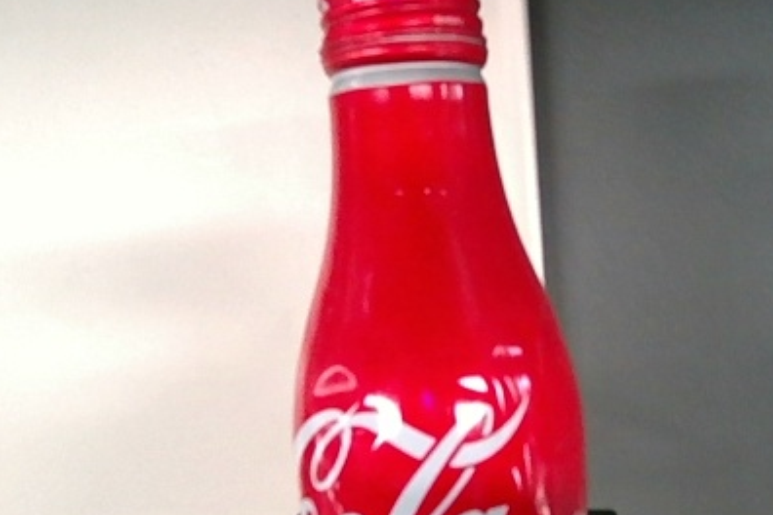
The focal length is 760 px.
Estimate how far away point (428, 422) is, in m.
0.10
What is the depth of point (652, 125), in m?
0.28
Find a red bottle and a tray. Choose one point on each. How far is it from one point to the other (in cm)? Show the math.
Red bottle: at (438, 443), depth ≈ 10.4 cm
Tray: at (100, 158), depth ≈ 29.5 cm
Offset in the image plane ≈ 16.5 cm
Depth offset = 29.5 - 10.4 = 19.1 cm
Total distance = √(offset in the image plane² + depth offset²) = √(16.5² + 19.1²) = 25.2 cm
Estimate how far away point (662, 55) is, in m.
0.28
